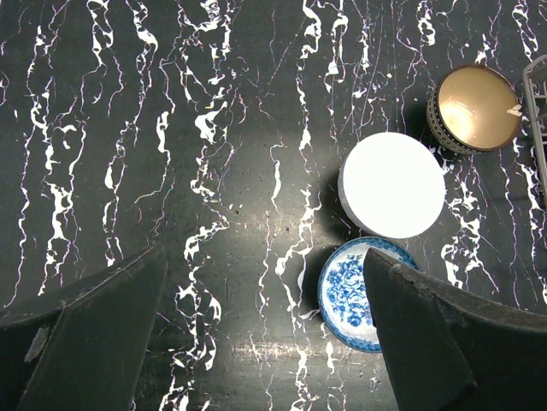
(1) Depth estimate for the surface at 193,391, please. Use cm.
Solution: It's 36.3 cm away.
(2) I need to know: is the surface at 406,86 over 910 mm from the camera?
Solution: No.
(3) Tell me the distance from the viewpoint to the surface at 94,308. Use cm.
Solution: The camera is 8.5 cm from the surface at 94,308.
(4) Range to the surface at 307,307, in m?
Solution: Around 0.392 m.
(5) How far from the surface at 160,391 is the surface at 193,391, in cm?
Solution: That's roughly 3.6 cm.
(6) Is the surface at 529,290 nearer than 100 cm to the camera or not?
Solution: Yes.
